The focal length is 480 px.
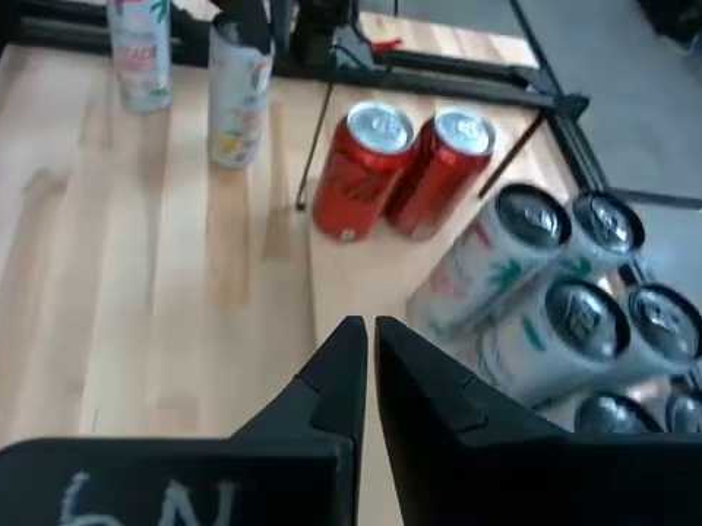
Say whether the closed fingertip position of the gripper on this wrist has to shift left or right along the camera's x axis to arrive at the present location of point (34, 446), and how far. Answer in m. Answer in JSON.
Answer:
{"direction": "left", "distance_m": 0.030}

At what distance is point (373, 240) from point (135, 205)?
0.240 metres

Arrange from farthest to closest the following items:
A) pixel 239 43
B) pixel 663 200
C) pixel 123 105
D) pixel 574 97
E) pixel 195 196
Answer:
1. pixel 663 200
2. pixel 574 97
3. pixel 123 105
4. pixel 195 196
5. pixel 239 43

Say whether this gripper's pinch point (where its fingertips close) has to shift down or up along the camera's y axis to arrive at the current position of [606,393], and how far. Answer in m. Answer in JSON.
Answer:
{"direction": "down", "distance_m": 0.052}

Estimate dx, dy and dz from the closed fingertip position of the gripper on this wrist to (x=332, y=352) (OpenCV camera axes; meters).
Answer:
(-0.010, -0.002, -0.026)

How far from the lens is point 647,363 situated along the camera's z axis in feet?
0.918

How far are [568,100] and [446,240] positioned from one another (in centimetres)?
38.9

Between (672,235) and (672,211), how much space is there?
0.522 feet

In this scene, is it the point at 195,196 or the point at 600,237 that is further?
the point at 195,196

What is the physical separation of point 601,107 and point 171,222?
8.371ft

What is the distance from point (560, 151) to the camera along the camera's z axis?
0.694m

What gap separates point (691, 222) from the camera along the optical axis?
2.111 m

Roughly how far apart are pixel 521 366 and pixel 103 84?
53.6cm

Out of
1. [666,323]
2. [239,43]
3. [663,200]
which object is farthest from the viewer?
[663,200]

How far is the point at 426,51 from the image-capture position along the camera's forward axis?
733 millimetres

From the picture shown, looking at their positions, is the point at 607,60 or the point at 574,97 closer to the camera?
the point at 574,97

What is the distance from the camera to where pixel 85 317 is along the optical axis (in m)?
0.396

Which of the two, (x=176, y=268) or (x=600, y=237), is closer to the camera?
(x=600, y=237)

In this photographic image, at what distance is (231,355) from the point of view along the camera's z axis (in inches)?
16.26

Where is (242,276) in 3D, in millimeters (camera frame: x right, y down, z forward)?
(-106, 13, 456)

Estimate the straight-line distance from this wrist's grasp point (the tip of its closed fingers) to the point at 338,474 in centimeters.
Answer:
7.2

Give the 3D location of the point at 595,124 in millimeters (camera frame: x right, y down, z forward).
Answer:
(1190, -674, 2336)

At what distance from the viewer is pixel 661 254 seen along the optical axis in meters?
1.950

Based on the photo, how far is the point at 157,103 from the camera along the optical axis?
1.731ft

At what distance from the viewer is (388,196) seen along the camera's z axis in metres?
0.400

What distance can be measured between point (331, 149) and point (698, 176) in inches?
101.83

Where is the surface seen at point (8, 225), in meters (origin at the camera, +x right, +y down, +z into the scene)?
(-0.313, -0.034, 0.419)
